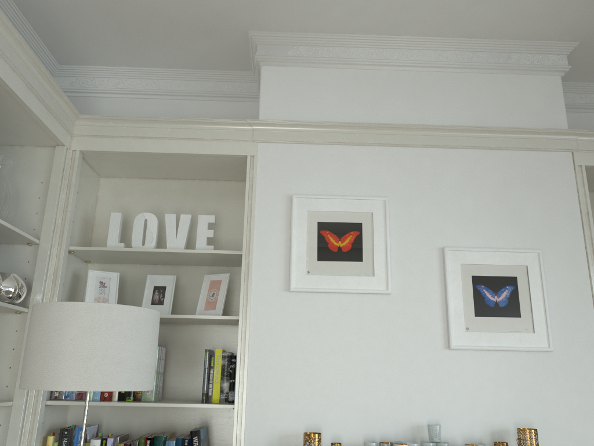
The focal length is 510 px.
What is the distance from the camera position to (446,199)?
2.66m

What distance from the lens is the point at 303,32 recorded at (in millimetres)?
2834

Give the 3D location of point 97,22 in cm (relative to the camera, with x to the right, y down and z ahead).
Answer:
(-108, -109, 279)

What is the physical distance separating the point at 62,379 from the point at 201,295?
112 cm

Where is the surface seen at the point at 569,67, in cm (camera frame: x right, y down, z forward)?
(152, -86, 287)

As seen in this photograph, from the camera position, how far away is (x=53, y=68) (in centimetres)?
317

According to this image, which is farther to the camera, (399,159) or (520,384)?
(399,159)

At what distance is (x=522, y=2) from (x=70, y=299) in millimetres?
2752

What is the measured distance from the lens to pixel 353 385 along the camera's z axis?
2390 mm

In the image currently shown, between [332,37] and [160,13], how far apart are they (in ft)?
3.04

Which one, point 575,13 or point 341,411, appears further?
point 575,13

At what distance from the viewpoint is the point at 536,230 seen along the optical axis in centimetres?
263

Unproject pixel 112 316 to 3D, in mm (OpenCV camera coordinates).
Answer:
(-592, 301, 1653)

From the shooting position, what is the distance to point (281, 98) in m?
2.80

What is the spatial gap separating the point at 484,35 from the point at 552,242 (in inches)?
46.5

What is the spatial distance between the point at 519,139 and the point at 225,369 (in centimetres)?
194

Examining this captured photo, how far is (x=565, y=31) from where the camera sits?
9.13ft

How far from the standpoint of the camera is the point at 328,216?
2.60 m

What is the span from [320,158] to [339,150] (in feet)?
0.37

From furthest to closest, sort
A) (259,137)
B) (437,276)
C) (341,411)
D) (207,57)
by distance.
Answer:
(207,57)
(259,137)
(437,276)
(341,411)

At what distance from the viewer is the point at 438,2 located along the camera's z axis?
2586 millimetres

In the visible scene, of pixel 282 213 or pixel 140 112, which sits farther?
pixel 140 112

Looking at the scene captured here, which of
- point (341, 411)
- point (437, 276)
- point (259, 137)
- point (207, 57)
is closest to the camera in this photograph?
point (341, 411)
